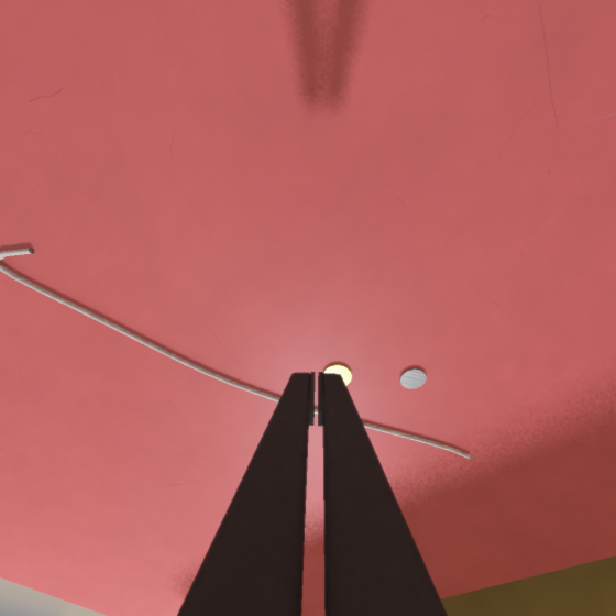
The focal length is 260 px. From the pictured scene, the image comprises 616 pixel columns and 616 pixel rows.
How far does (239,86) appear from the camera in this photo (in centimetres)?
11.7

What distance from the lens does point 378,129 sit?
121mm

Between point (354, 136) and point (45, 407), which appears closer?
point (354, 136)

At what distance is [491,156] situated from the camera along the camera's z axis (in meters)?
0.124

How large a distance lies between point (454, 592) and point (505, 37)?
0.540 m

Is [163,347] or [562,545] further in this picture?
[562,545]

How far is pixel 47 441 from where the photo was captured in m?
0.239

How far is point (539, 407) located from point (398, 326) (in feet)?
0.427

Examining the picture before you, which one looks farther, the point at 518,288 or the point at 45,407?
the point at 45,407

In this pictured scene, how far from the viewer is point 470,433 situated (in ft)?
0.678

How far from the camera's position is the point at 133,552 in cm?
33.2

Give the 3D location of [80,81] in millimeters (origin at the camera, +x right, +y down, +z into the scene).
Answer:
(-105, -104, 119)

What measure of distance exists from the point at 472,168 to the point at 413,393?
146 millimetres

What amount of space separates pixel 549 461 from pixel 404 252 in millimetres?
228

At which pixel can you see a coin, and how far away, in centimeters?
(413,378), 18.3 centimeters

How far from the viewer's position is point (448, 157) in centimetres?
12.5

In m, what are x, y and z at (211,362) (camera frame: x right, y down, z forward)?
(-0.070, 0.040, 0.188)

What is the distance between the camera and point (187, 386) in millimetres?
200
